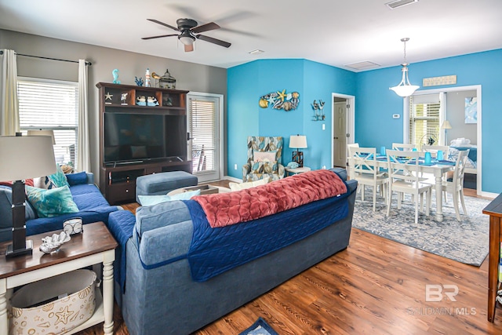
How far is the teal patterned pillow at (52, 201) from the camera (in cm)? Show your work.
Edges: (25, 186), (78, 211)
Physical size ≈ 42.4 cm
Size in pixels = √((78 − 25)² + (211 − 186)²) = 59 px
Focal length ≈ 280 px
Distance from the camera = focal length × physical size / size in pixels = 280 × 42.4 / 59 = 201.2 cm
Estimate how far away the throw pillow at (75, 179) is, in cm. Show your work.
Edges: (67, 180), (88, 177)
Physical size ≈ 30.5 cm
Size in pixels = √((88 − 67)² + (180 − 177)²) = 21 px
Distance from the camera = focal length × physical size / size in pixels = 280 × 30.5 / 21 = 406.7 cm
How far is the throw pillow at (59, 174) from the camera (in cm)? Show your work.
Edges: (57, 164), (67, 186)
Physical size ≈ 30.0 cm
Size in pixels = √((67 − 57)² + (186 − 164)²) = 24 px
Distance from the camera = focal length × physical size / size in pixels = 280 × 30.0 / 24 = 350.0 cm
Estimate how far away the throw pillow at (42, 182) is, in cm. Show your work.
Edges: (33, 186), (52, 184)
Physical size ≈ 20.2 cm
Size in pixels = √((52 − 33)² + (186 − 184)²) = 19 px
Distance from the camera = focal length × physical size / size in pixels = 280 × 20.2 / 19 = 297.7 cm
